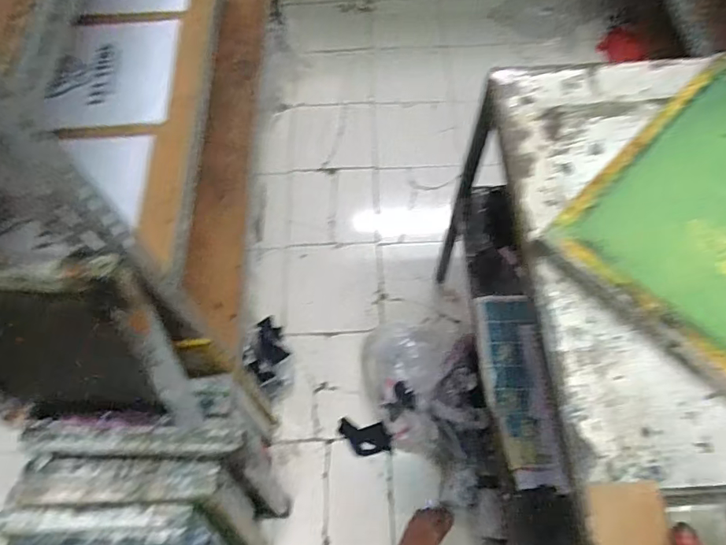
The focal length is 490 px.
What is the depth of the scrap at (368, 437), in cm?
134.3
